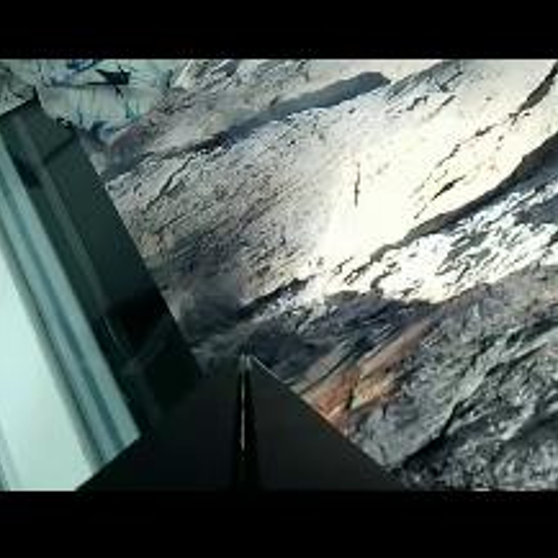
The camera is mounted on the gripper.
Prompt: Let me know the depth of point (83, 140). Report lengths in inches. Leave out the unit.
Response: 20.9

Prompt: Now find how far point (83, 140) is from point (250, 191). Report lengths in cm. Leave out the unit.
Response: 18.1

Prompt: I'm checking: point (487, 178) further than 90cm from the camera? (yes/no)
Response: no

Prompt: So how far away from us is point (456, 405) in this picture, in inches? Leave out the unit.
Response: 14.6

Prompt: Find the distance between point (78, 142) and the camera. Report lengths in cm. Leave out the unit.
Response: 53.5

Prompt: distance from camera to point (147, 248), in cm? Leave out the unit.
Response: 47.9

